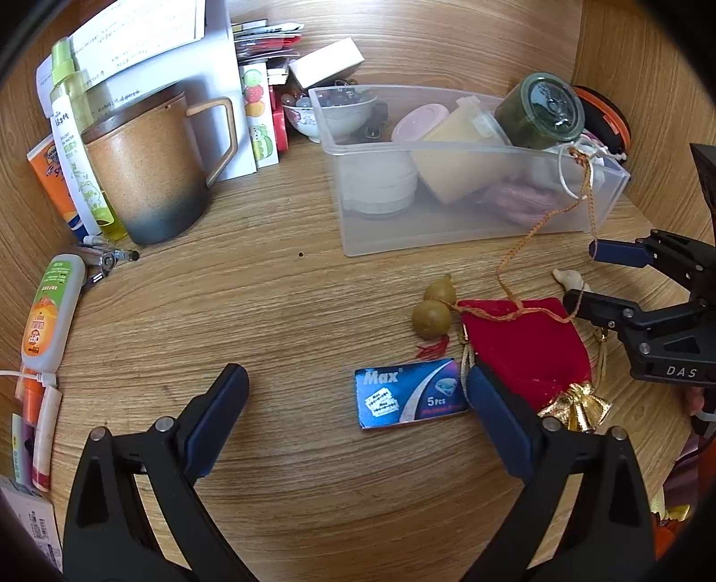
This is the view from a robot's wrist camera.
Depth of the spot at [460, 414] from the viewer?
Depth: 110 millimeters.

What's the camera's distance to the spot at [256, 126]?
I'd estimate 211 millimeters.

Please report the distance between the lens and the spot at [446, 147].
Approximately 112 millimeters.

How far from the spot at [404, 100] is the spot at [266, 459]?
About 299 millimeters apart.

Say which is more distant from the camera: the spot at [404, 100] or the spot at [266, 459].
My answer is the spot at [404, 100].

Quick one: depth of the spot at [445, 464]?
Somewhere near 96 millimeters.

i need the depth for the spot at [404, 444]
Estimated at 102 millimeters.

dist the spot at [460, 414] to the spot at [404, 444]?
~29 millimeters

